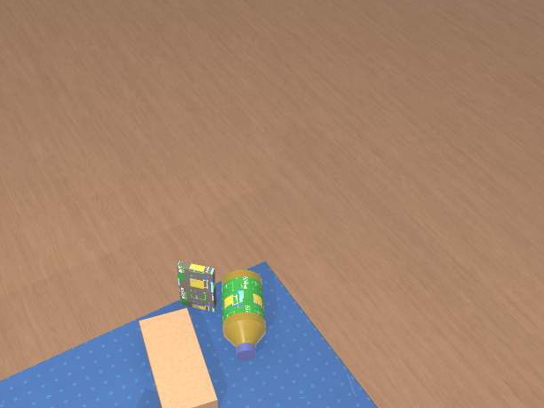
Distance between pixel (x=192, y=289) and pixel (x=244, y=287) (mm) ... 87
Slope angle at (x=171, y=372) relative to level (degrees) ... 0
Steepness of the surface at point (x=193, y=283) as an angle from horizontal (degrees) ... 90
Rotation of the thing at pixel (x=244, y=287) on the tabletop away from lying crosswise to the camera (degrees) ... 86
